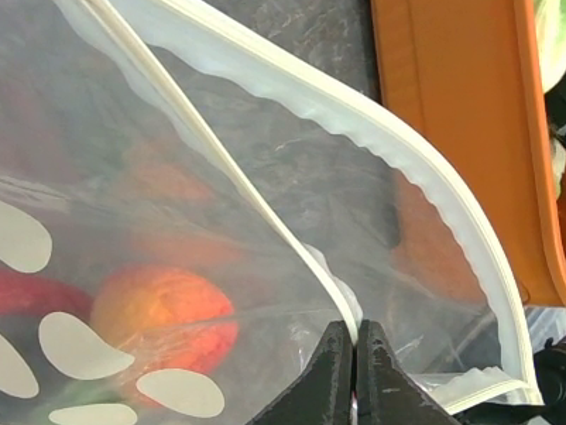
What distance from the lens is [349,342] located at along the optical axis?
0.123 meters

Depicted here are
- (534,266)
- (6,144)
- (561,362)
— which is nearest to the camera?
(6,144)

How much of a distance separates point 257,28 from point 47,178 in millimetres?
230

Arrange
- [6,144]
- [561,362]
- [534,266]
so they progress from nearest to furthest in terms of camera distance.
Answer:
[6,144] → [534,266] → [561,362]

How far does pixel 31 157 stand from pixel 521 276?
342 millimetres

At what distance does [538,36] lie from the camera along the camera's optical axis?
1.533 feet

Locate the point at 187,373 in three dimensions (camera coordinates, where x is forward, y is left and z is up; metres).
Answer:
(0.305, 0.046, -0.080)

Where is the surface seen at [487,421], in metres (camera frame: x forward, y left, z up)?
(0.546, -0.193, -0.198)

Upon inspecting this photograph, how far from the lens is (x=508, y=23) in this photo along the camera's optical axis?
0.434 metres

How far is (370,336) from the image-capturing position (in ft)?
0.405

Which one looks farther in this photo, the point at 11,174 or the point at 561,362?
the point at 561,362

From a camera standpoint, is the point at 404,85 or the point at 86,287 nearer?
the point at 86,287

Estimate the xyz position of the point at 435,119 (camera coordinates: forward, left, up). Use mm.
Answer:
(495, -126, 76)

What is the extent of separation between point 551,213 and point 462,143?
0.312 feet

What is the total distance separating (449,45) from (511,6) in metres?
0.060

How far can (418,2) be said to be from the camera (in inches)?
19.67

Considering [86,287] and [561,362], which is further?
[561,362]

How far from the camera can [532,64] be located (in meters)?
0.419

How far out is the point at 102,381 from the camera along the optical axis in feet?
1.028

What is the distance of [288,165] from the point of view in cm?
46.5

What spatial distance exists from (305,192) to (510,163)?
0.513 ft

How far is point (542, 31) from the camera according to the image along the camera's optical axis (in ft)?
1.542

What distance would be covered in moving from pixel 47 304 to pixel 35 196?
53mm
